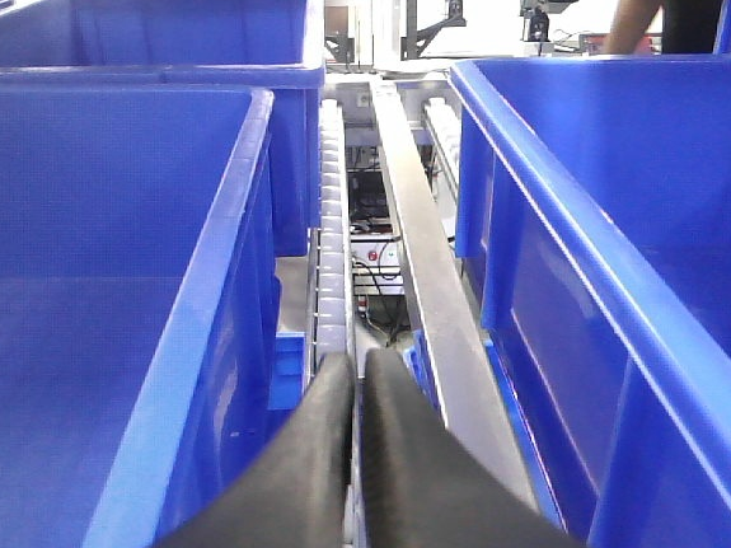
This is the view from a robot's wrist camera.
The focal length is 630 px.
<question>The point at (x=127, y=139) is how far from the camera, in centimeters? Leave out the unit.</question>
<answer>45.7</answer>
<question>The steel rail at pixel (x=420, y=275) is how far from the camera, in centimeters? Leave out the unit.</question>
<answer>47.5</answer>
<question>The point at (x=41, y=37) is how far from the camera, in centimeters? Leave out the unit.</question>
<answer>73.5</answer>
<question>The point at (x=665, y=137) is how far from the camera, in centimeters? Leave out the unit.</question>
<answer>51.6</answer>
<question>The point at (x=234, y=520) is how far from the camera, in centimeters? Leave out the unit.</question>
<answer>6.6</answer>
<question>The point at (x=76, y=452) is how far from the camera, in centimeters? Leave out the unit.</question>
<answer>36.2</answer>
